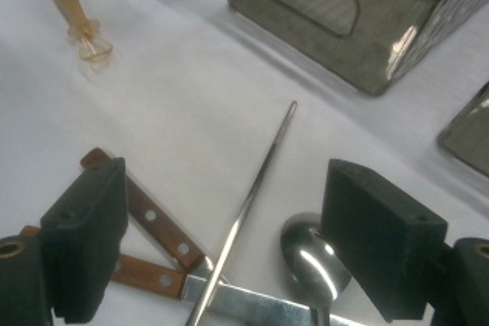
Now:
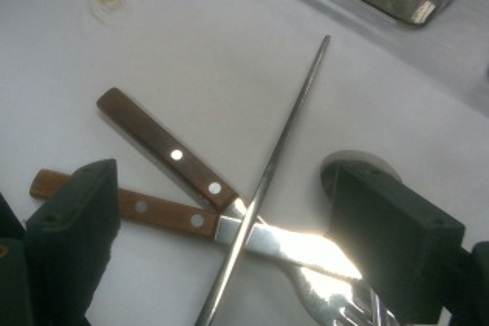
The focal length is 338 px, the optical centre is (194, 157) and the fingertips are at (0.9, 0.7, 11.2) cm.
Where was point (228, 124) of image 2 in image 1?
[200, 185]
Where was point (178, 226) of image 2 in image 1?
[148, 285]
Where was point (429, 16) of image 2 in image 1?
[386, 85]
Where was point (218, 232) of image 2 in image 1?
[185, 291]
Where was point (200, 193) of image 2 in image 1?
[170, 254]
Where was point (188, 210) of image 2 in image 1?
[157, 270]
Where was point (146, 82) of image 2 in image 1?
[127, 142]
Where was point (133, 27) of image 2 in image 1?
[119, 87]
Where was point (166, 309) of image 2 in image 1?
out of view
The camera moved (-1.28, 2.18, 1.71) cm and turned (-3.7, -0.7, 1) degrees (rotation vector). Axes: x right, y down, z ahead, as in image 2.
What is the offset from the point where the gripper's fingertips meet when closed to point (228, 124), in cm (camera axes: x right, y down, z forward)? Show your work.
Match in image 1: (200, 185)
Lens distortion: small
With the camera's turn undone = (200, 185) rotated by (3.7, 0.7, -1) degrees = (204, 163)
Parallax in y = 163 - 124 = 39 px
Pixels from centre = 163 - 157 = 6 px
Depth = (focal length * move down - pixels from centre * move ahead) / parallax = (338 * 2.18 - 6 * 1.71) / 39 = (736.84 - 10.26) / 39 = 726.58 / 39 = 18.6 cm
Right of the camera = (x - centre x) * depth / focal length = (228 - 194) * 18.6 / 338 = 1.9 cm
Down from the camera = (y - centre y) * depth / focal length = (124 - 157) * 18.6 / 338 = -1.8 cm
Offset = (right, down, depth) - fingertips = (1.9, -1.8, 18.6) - (0.9, 0.7, 11.2) = (1.0, -2.5, 7.4) cm
Would the fingertips close on that exact spot? no
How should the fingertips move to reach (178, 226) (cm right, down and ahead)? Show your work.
Match in image 1: (148, 285)
Lens distortion: small
With the camera's turn undone = (148, 285) rotated by (3.7, 0.7, -1) degrees = (155, 261)
Parallax in y = 261 - 226 = 35 px
Pixels from centre = 261 - 157 = 104 px
Depth = (focal length * move down - pixels from centre * move ahead) / parallax = (338 * 2.18 - 104 * 1.71) / 35 = (736.84 - 177.84) / 35 = 559 / 35 = 16.0 cm
Right of the camera = (x - centre x) * depth / focal length = (178 - 194) * 16.0 / 338 = -0.8 cm
Down from the camera = (y - centre y) * depth / focal length = (226 - 157) * 16.0 / 338 = 3.3 cm
Offset = (right, down, depth) - fingertips = (-0.8, 3.3, 16.0) - (0.9, 0.7, 11.2) = (-1.7, 2.6, 4.8) cm
Would the fingertips close on that exact spot? no
